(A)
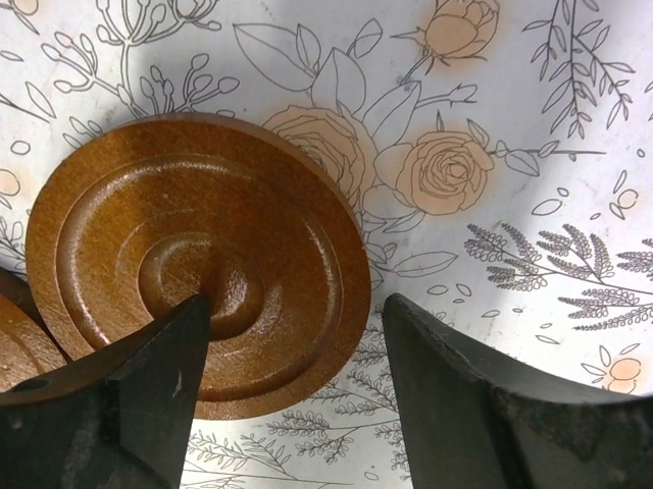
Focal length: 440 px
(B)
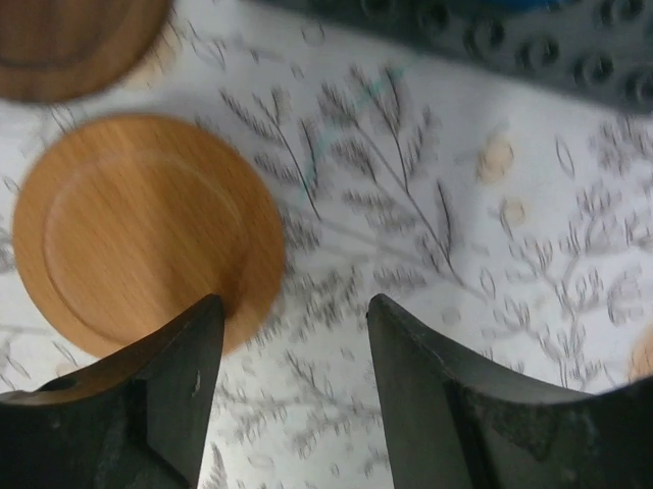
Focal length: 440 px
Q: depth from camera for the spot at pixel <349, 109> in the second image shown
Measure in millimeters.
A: 138 millimetres
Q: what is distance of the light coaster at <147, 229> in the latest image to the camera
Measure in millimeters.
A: 140 millimetres
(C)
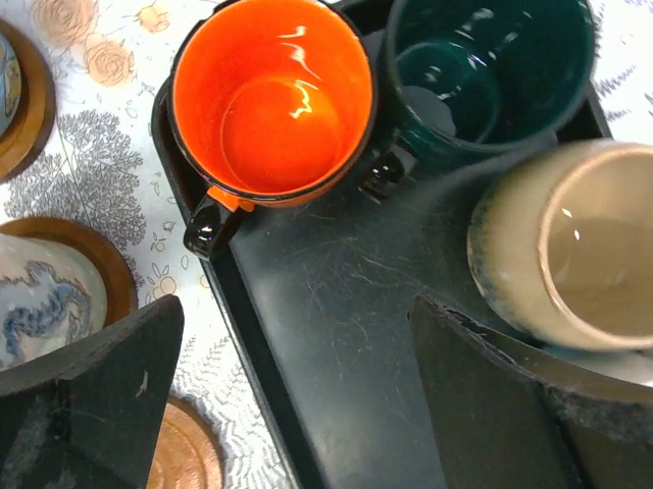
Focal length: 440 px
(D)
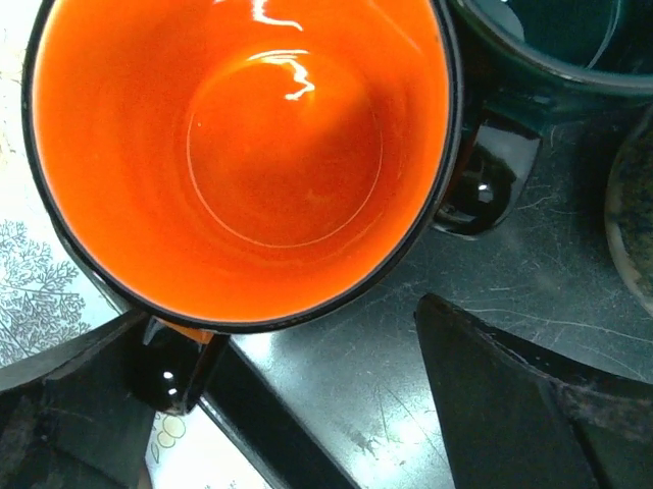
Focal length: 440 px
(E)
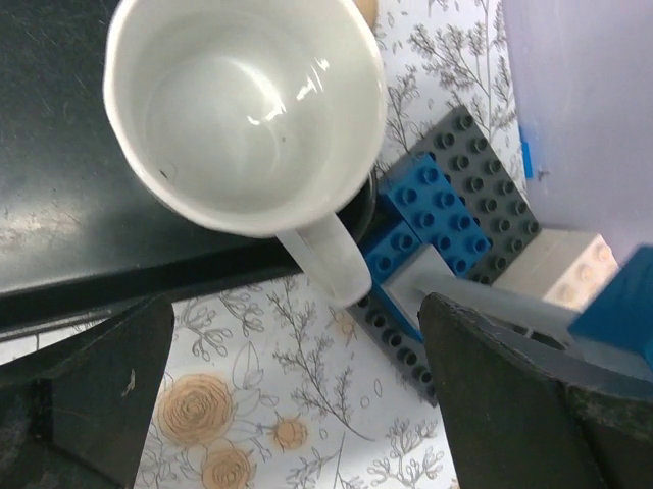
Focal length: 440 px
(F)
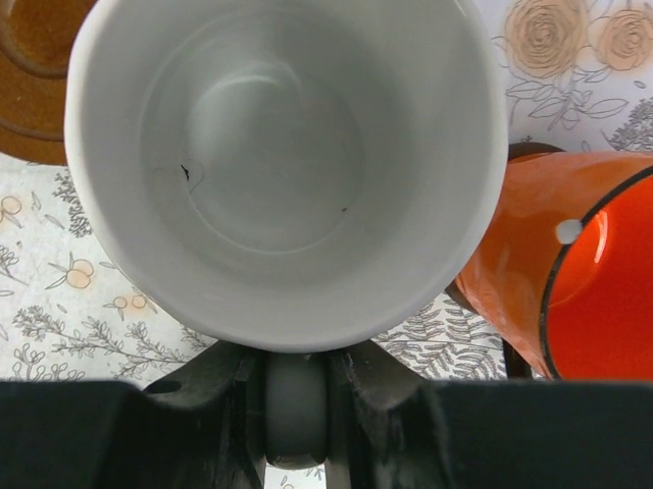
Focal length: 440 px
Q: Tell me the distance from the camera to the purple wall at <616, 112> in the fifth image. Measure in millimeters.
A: 234 millimetres
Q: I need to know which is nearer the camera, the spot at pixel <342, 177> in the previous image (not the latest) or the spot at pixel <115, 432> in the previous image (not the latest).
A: the spot at pixel <115, 432> in the previous image (not the latest)
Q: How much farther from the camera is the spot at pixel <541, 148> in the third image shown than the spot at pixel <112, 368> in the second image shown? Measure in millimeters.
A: 196 millimetres
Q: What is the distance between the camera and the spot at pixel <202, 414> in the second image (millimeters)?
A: 116 millimetres
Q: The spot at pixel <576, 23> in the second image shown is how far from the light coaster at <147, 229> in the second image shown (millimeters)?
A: 141 millimetres
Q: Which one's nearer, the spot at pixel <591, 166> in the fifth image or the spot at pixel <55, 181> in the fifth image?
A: the spot at pixel <55, 181> in the fifth image
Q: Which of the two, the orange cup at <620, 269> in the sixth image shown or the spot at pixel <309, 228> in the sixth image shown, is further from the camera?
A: the orange cup at <620, 269> in the sixth image shown
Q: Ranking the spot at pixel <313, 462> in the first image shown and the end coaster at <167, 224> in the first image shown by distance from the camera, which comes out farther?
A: the spot at pixel <313, 462> in the first image shown
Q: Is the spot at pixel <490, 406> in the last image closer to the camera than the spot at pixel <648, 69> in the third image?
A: yes
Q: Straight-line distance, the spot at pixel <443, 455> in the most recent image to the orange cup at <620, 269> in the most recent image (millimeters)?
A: 213 millimetres
